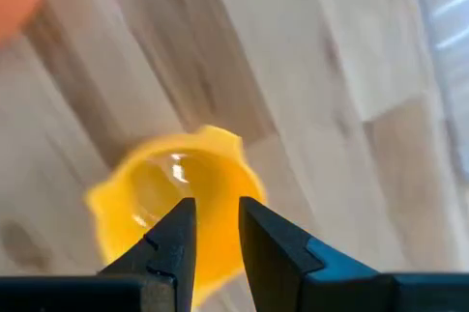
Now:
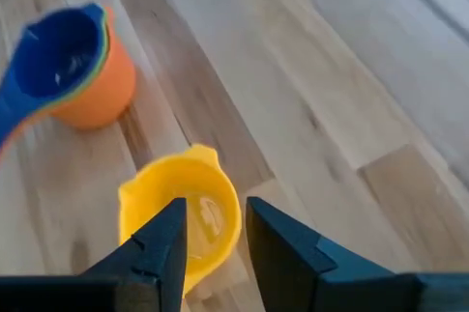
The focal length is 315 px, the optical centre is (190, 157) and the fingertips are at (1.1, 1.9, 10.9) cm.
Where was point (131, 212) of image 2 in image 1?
[111, 221]
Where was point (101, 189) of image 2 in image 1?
[20, 151]
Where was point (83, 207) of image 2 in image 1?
[2, 179]
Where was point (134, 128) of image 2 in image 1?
[56, 41]
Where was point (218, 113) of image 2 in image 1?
[204, 32]
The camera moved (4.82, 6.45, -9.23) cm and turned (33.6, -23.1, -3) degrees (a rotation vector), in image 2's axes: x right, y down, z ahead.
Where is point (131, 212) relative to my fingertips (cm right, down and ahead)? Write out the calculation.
Same point in image 1: (111, 221)
Lens distortion: small
With the camera's turn undone = (111, 221) rotated by (-33.6, 23.1, 3) degrees = (229, 467)
Parallax in y = 467 − 212 = 255 px
Pixels from centre = 467 − 157 = 310 px
Depth = (focal length × move down − pixels from centre × move ahead) / parallax = (315 × 6.45 − 310 × (-9.23)) / 255 = (2031.75 − (-2861.3)) / 255 = 4893.05 / 255 = 19.2 cm
Right of the camera = (x − centre x) × depth / focal length = (131 − 190) × 19.2 / 315 = -3.6 cm
Down from the camera = (y − centre y) × depth / focal length = (212 − 157) × 19.2 / 315 = 3.4 cm
From the fingertips = (right, down, depth) − fingertips = (-3.6, 3.4, 19.2) − (1.1, 1.9, 10.9) = (-4.7, 1.5, 8.3) cm
Between the fingers? no
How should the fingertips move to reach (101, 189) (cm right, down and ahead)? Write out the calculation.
Same point in image 1: (20, 151)
Lens distortion: small
With the camera's turn undone = (20, 151) rotated by (-33.6, 23.1, 3) degrees = (145, 340)
Parallax in y = 340 − 189 = 151 px
Pixels from centre = 340 − 157 = 183 px
Depth = (focal length × move down − pixels from centre × move ahead) / parallax = (315 × 6.45 − 183 × (-9.23)) / 151 = (2031.75 − (-1689.09)) / 151 = 3720.84 / 151 = 24.6 cm
Right of the camera = (x − centre x) × depth / focal length = (101 − 190) × 24.6 / 315 = -7.0 cm
Down from the camera = (y − centre y) × depth / focal length = (189 − 157) × 24.6 / 315 = 2.5 cm
From the fingertips = (right, down, depth) − fingertips = (-7.0, 2.5, 24.6) − (1.1, 1.9, 10.9) = (-8.1, 0.6, 13.7) cm
Between the fingers? no
